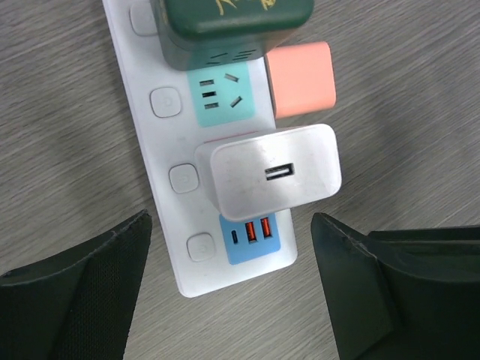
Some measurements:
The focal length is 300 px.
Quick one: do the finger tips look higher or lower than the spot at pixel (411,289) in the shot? Higher.
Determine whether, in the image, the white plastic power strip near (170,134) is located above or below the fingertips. Above.
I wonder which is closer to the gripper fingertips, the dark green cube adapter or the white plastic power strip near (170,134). The white plastic power strip.
